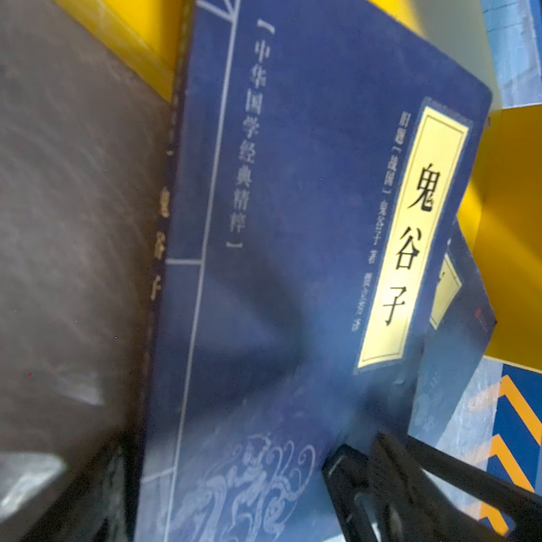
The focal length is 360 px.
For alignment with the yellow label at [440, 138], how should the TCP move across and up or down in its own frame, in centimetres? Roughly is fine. Right 7 cm, then up 6 cm.
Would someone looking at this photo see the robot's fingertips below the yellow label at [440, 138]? Yes.
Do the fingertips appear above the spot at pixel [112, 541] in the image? Yes.
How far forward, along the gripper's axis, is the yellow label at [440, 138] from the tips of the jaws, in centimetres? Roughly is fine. About 8 cm.
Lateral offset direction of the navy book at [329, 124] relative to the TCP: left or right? Right.
